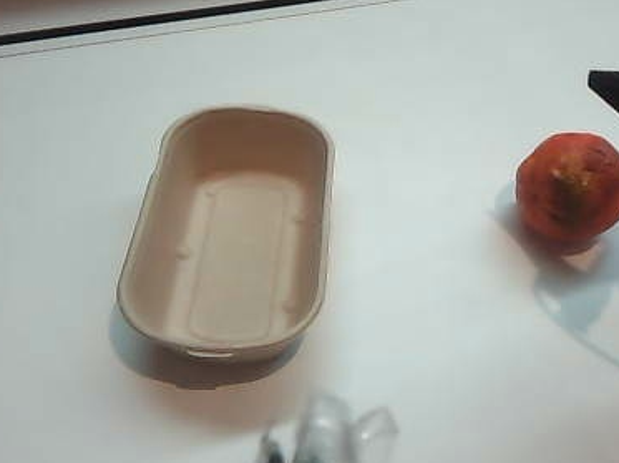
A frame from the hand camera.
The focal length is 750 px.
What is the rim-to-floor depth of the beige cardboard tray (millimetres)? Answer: 49 millimetres
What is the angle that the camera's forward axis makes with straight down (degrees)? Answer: 38°
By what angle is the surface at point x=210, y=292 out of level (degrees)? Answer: 1°
